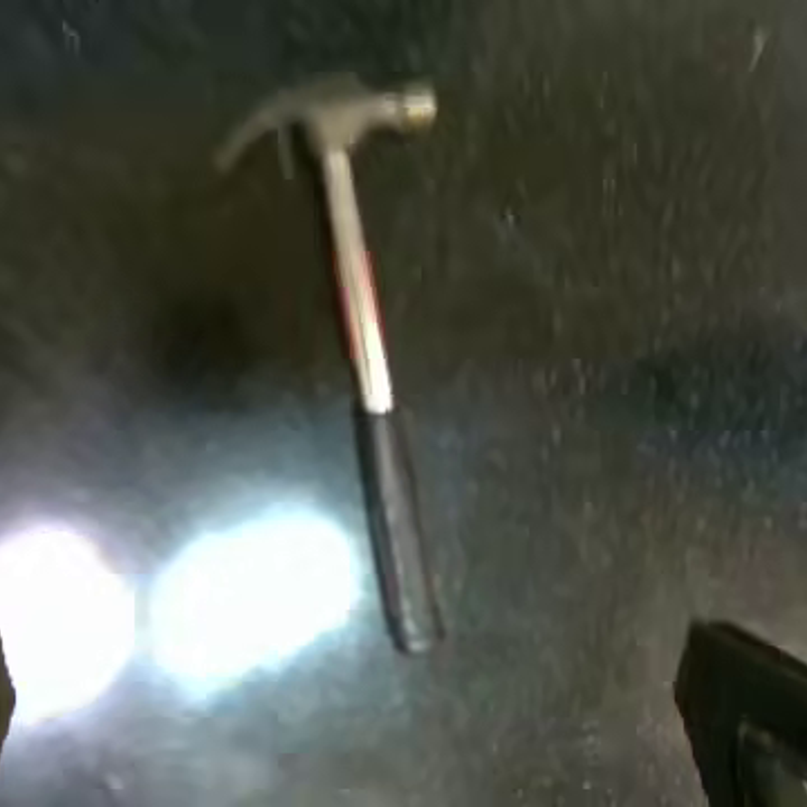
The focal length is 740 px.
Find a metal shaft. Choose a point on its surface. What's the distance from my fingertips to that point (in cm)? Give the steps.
Where the fingertips would meet: at (348, 636), depth ~ 9.9 cm
Metal shaft: at (353, 254), depth ~ 22.5 cm
Ahead = object depth - fingertip depth = 22.5 - 9.9 = 12.6 cm
Right of the fingertips ~ 0.2 cm
Down from the fingertips ~ -7.8 cm
Distance = sqrt(ahead**2 + right**2 + down**2) = sqrt(12.6**2 + 0.2**2 + (-7.8)**2) = 14.8 cm
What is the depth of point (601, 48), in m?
0.248
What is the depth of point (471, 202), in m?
0.243
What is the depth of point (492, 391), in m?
0.250
